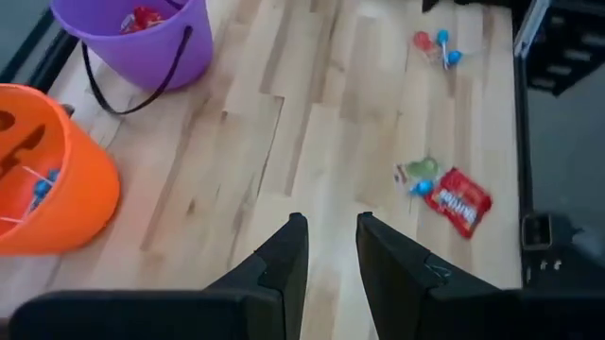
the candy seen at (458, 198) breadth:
7.2 centimetres
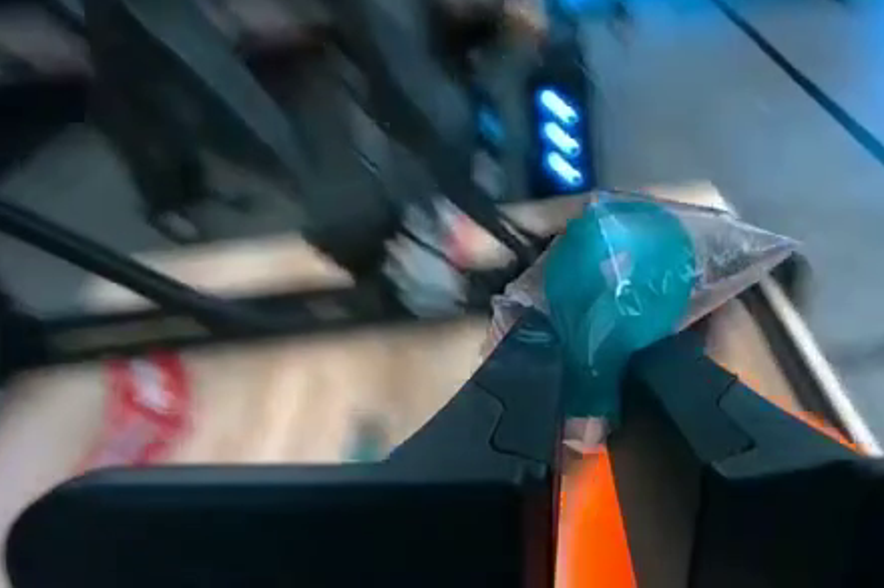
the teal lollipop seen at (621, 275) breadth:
1.9 centimetres
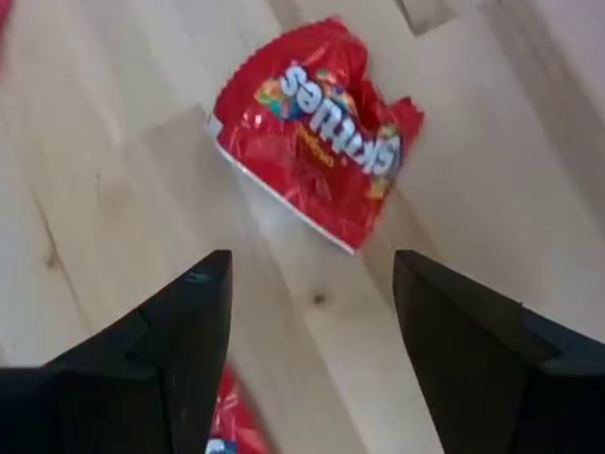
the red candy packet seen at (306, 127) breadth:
7.0 centimetres
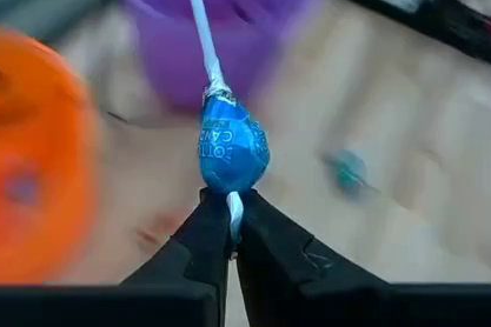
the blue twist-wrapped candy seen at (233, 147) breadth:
1.8 centimetres
